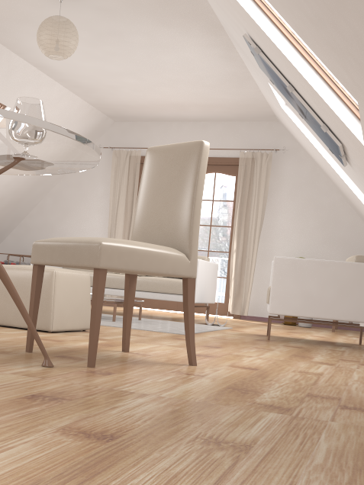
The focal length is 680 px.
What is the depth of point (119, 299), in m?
5.964
